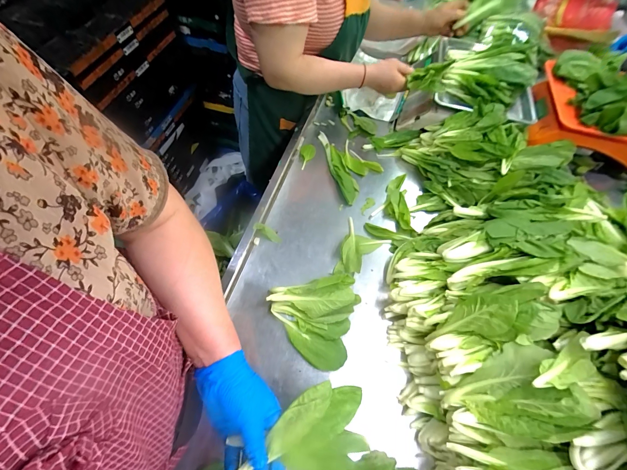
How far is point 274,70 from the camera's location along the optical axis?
1.985 feet

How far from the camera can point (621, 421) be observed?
1.077 ft

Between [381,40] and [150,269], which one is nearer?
[150,269]

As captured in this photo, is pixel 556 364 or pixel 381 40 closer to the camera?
pixel 556 364

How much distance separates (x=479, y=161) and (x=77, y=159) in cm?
71.8

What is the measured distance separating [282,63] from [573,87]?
2.460ft

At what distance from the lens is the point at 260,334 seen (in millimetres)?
506

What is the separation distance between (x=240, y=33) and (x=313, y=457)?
81.2cm

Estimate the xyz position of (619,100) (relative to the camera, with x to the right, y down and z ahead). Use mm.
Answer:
(697, -307, 647)

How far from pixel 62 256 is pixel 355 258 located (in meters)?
0.473

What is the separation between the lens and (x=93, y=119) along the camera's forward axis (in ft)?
0.747

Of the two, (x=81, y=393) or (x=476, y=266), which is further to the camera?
(x=476, y=266)

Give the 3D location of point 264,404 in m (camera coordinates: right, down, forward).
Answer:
(-0.060, 0.205, 0.344)

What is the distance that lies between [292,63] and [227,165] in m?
1.105

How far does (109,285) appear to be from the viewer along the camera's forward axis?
0.198 m

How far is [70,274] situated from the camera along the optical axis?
0.182 metres

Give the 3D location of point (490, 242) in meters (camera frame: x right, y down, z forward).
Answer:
(0.300, 0.014, 0.482)

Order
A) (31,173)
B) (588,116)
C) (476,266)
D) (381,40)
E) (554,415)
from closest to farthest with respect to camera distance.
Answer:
(31,173), (554,415), (476,266), (588,116), (381,40)

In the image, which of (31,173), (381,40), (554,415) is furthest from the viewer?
(381,40)

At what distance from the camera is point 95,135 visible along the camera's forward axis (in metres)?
0.229

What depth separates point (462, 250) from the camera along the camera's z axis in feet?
1.632

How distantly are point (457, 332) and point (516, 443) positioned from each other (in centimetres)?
14.0

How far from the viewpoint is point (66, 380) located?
0.576 ft
